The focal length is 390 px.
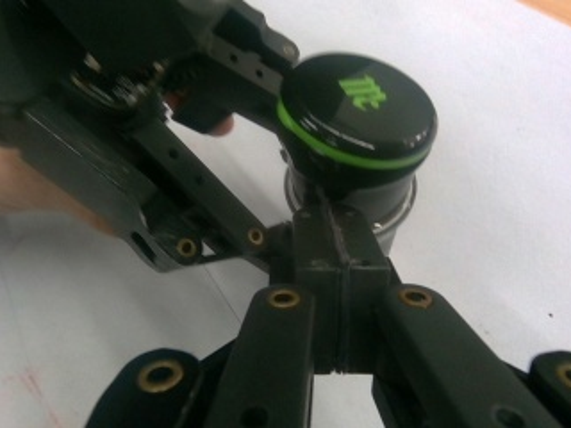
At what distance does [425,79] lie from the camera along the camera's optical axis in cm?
25.2

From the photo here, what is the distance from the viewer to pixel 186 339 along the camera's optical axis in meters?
0.180

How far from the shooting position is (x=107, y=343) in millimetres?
183

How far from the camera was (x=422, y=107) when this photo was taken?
97mm

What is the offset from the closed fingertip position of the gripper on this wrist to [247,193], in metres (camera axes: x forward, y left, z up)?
(0.107, 0.032, 0.020)

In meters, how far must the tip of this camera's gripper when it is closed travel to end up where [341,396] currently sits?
0.085

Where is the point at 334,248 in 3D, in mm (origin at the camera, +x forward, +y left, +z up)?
(81, -10, -7)

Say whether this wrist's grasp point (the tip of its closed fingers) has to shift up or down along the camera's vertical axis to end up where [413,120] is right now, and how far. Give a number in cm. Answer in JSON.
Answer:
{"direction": "up", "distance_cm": 3.1}

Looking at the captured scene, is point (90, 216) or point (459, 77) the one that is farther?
point (459, 77)

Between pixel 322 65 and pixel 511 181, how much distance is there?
15.3 centimetres

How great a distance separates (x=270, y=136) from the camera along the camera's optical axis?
0.790 ft

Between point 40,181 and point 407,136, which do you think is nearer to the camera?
point 407,136

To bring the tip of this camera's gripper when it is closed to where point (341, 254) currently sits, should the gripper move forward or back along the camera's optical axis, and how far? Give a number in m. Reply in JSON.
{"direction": "back", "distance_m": 0.033}

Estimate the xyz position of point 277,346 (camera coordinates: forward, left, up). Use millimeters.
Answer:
(59, 1, -20)

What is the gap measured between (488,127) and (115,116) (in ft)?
0.685

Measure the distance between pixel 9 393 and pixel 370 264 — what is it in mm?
187

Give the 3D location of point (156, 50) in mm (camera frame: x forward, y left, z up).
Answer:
(78, 26, 33)

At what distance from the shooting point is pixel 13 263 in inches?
8.26

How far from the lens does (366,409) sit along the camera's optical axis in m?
0.158

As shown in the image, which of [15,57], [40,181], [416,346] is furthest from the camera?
[40,181]

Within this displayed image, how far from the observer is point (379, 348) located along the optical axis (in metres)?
0.077

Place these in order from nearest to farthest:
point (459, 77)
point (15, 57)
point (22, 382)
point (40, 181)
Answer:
point (15, 57), point (40, 181), point (22, 382), point (459, 77)

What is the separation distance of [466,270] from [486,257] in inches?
0.48

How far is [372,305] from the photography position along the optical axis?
76mm

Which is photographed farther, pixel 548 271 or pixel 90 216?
pixel 548 271

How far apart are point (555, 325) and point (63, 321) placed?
22.9 centimetres

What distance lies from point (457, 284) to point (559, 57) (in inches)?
7.07
